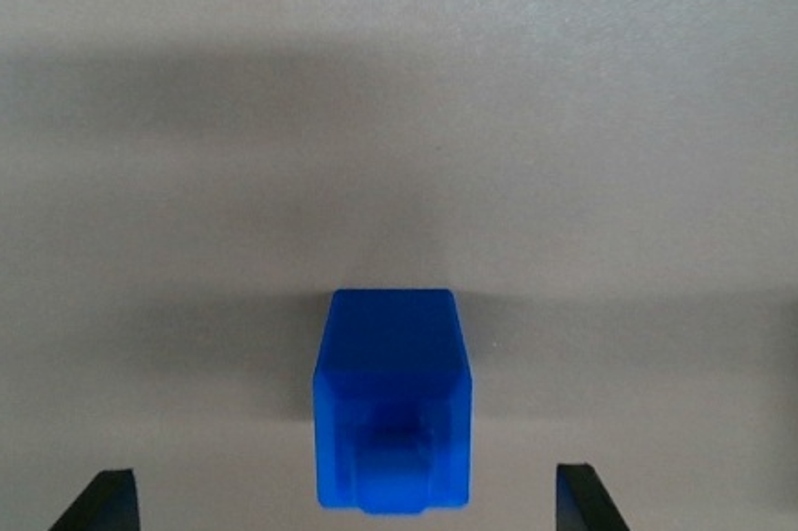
Does the width of the small bright-blue plastic block at pixel (x=392, y=381) exceed 2 centimetres? True or false? True
How far does the camera sit from the small bright-blue plastic block at pixel (x=392, y=381)? Answer in cm. Approximately 20.0 centimetres
